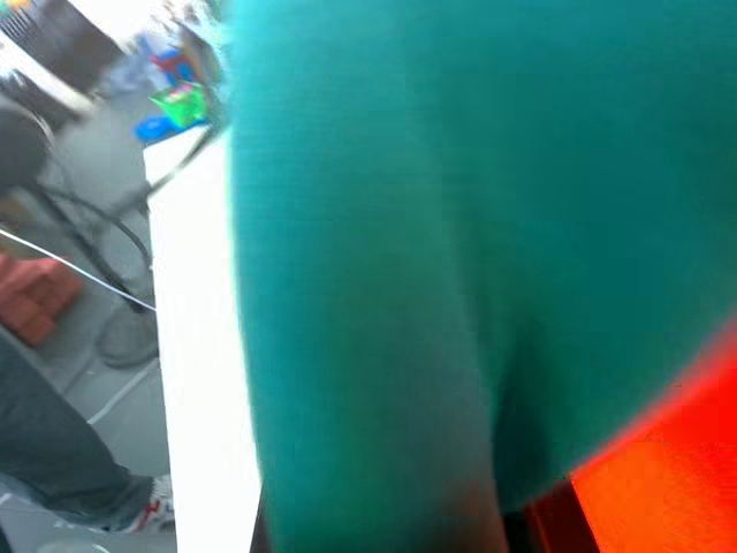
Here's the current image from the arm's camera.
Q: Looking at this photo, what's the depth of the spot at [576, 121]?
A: About 64mm.
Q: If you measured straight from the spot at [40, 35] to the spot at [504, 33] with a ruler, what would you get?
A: About 321mm.
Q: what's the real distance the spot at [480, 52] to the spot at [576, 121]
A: About 17mm.
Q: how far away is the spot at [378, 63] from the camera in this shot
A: About 62mm.
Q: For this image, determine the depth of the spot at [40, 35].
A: About 273mm.
